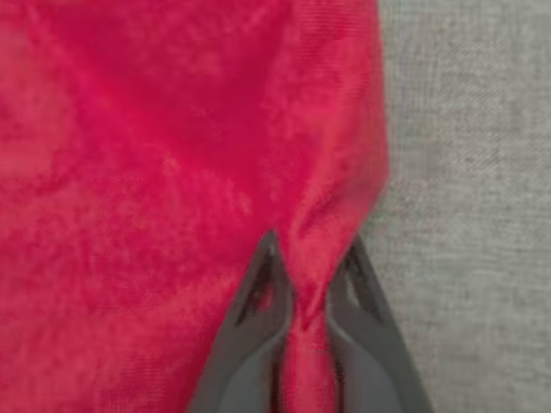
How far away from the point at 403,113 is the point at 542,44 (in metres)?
0.04

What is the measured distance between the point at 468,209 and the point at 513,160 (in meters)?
0.01

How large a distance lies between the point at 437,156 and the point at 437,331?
1.43 inches

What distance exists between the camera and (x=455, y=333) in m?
0.10

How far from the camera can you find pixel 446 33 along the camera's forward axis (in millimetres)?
123

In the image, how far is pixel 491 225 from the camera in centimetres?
10.4

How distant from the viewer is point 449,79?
0.12 metres

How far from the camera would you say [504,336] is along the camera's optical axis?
0.10 m

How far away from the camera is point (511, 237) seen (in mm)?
102

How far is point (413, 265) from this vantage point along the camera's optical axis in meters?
0.10

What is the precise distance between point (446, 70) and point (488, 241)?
0.135ft

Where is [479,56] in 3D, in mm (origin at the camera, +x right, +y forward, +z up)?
(46, 119, 34)

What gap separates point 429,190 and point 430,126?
15 mm

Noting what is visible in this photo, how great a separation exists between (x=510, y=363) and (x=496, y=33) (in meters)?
0.07

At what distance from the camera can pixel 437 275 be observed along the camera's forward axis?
0.335 feet

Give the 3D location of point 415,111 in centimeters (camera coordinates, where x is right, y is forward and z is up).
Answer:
(3.1, 11.6, 2.1)

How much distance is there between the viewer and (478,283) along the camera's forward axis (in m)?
0.10

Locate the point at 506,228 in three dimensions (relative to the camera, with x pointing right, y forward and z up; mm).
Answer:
(45, 103, -4)
